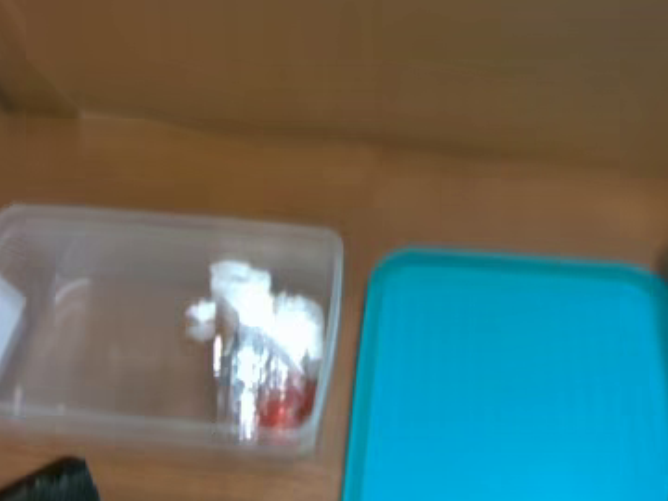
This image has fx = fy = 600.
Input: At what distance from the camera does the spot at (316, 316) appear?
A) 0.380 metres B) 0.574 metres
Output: B
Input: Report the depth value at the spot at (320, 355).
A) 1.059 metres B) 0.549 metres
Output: B
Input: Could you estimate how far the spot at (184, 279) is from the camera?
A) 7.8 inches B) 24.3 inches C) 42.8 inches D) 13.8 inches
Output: B
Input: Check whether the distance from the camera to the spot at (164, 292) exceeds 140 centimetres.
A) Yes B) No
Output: B
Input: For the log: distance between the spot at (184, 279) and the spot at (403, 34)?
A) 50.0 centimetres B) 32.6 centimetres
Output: B
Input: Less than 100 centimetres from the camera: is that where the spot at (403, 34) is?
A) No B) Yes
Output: B
